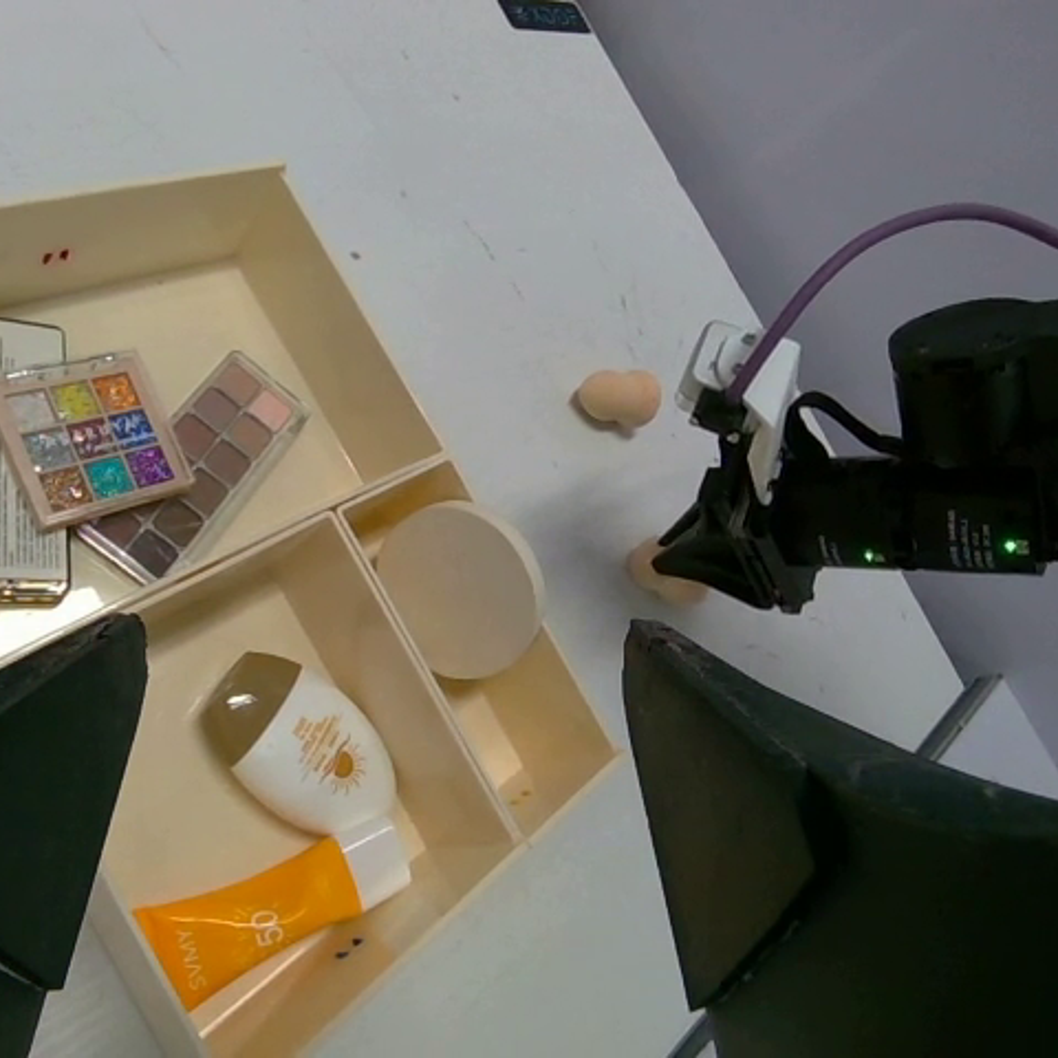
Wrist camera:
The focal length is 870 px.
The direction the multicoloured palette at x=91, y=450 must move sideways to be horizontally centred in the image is right.
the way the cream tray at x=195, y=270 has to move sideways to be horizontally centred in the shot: right.
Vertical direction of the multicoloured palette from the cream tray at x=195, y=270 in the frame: down
